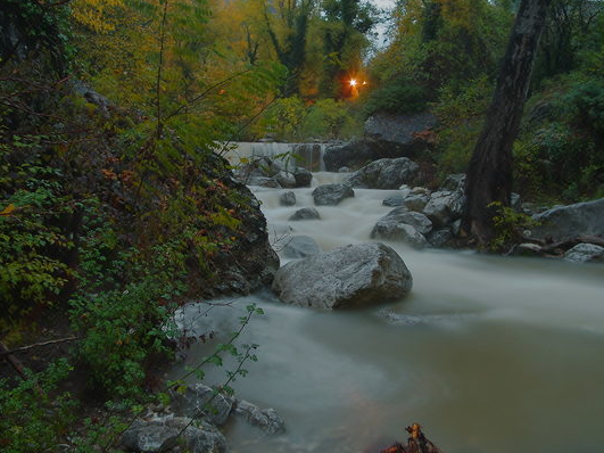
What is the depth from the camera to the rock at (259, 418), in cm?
316.0
